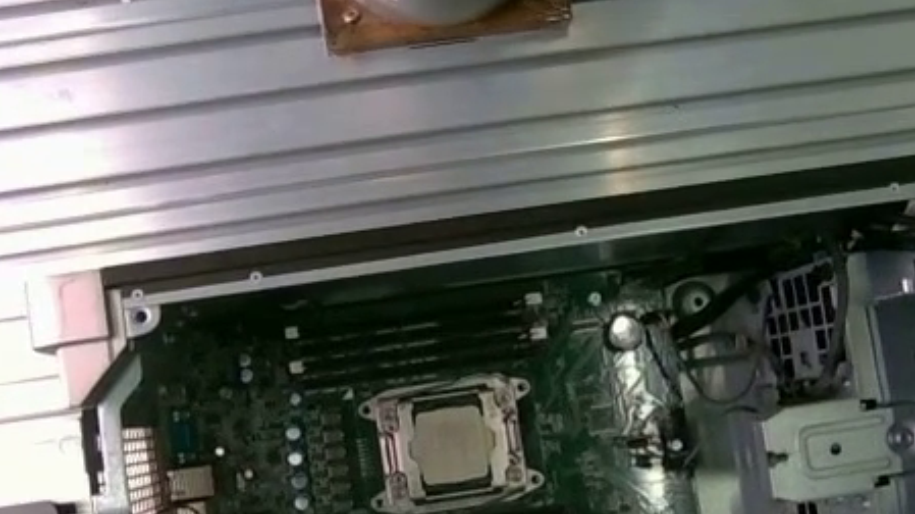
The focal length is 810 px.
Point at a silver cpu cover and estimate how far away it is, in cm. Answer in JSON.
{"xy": [447, 437], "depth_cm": 47.7}
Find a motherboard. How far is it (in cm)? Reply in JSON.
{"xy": [443, 478], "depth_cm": 47.5}
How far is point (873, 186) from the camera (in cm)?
34.2
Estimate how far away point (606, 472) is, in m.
0.485
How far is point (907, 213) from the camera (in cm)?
40.6
